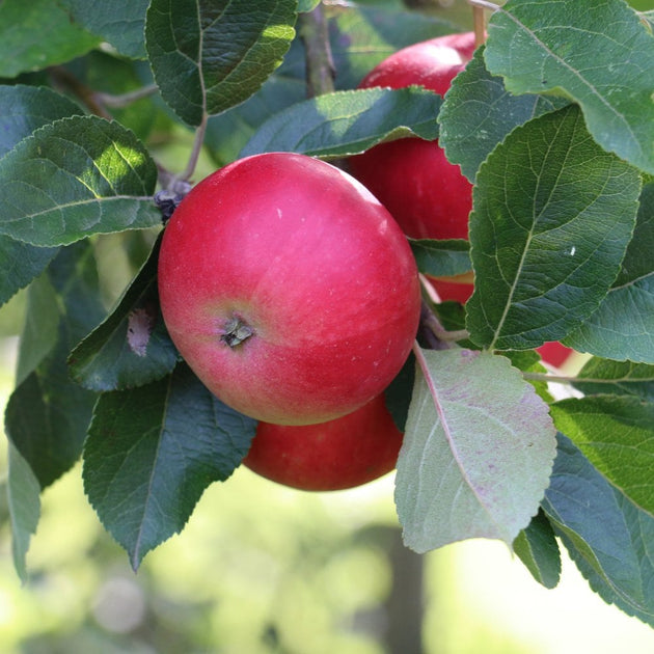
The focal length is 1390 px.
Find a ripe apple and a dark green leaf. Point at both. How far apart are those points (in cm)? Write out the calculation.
Ripe apple: at (288, 288), depth ≈ 36.9 cm
Dark green leaf: at (546, 230), depth ≈ 38.6 cm
Gap in the image plane ≈ 7.3 cm
Depth gap = 38.6 − 36.9 = 1.7 cm
Distance = √(gap in the image plane² + depth gap²) = √(7.3² + 1.7²) = 7.5 cm
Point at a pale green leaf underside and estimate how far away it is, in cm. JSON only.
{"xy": [470, 451], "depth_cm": 37.5}
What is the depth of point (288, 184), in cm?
37.8
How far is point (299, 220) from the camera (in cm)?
37.1
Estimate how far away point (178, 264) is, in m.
0.380
